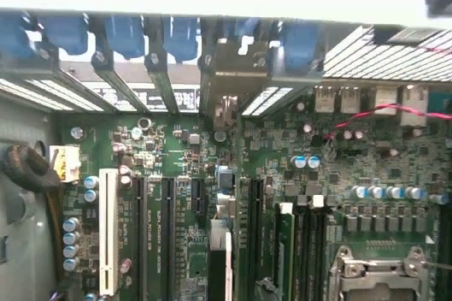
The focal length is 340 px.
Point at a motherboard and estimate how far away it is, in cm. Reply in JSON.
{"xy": [326, 197], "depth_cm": 24.0}
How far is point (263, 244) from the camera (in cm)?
24.2
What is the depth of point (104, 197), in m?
0.226
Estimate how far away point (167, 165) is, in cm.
23.8
